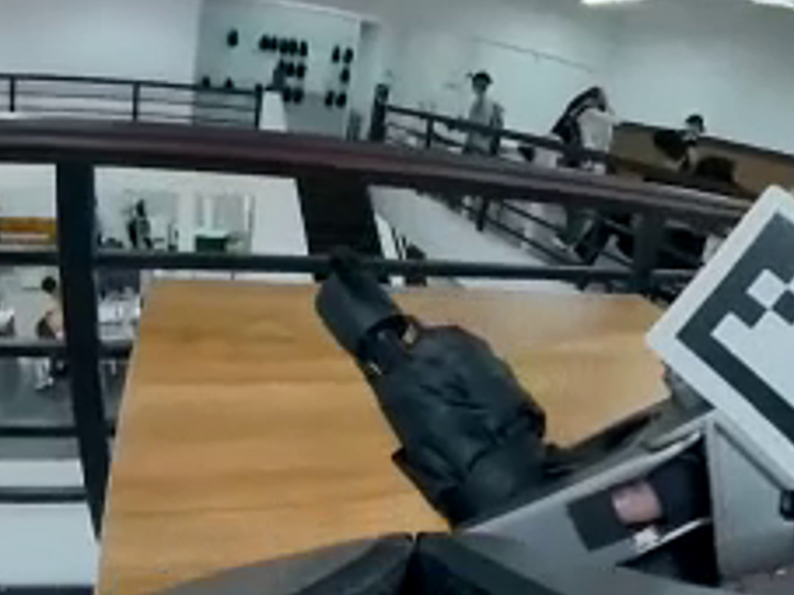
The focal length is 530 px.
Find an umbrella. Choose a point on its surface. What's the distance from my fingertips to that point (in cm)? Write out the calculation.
Where the fingertips would meet: at (431, 530), depth ≈ 11.0 cm
Umbrella: at (442, 397), depth ≈ 27.0 cm
Ahead = object depth - fingertip depth = 27.0 - 11.0 = 16.0 cm
Right of the fingertips ≈ 1.6 cm
Down from the fingertips ≈ 0.4 cm
Straight-line distance = √(ahead² + right² + down²) = √(16.0² + 1.6² + 0.4²) = 16.1 cm
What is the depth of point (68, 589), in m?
0.898
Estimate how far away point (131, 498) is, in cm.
38.3
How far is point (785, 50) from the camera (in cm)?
514.5
